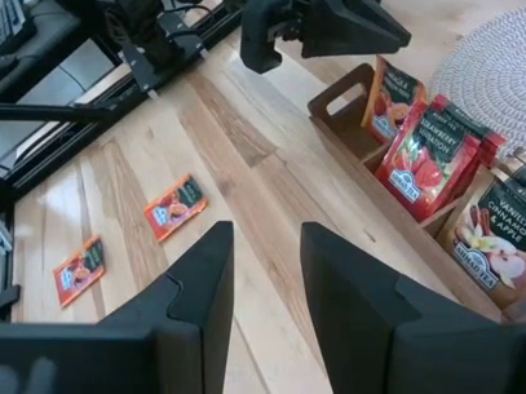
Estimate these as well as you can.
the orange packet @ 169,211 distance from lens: 50.2cm
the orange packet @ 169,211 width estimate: 7.3cm
